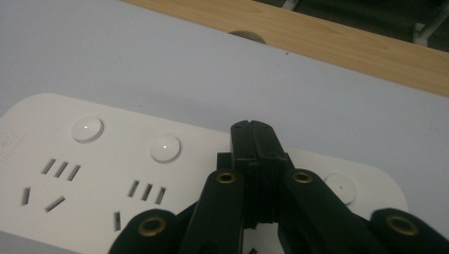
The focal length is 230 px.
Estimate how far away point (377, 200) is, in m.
0.101
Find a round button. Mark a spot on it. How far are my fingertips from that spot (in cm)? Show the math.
Where the fingertips would meet: pixel (242, 144), depth ≈ 11.2 cm
Round button: pixel (88, 127), depth ≈ 11.1 cm
Ahead = object depth - fingertip depth = 11.1 - 11.2 = -0.1 cm
Right of the fingertips ≈ -7.5 cm
Down from the fingertips ≈ -0.8 cm
Straight-line distance = √(ahead² + right² + down²) = √((-0.1)² + (-7.5)² + (-0.8)²) = 7.5 cm
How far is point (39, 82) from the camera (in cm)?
16.7
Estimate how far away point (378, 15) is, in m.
1.422
